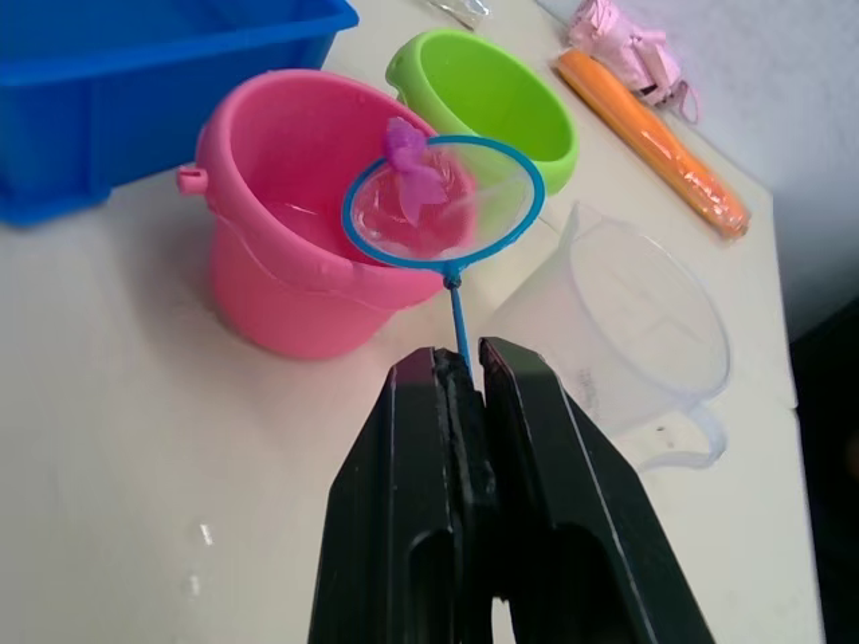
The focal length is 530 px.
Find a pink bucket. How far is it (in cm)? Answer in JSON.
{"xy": [290, 201], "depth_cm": 27.4}
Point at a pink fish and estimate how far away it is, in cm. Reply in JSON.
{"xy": [412, 173], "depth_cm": 20.6}
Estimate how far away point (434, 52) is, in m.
0.296
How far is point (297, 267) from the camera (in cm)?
18.1
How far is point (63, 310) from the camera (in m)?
0.217
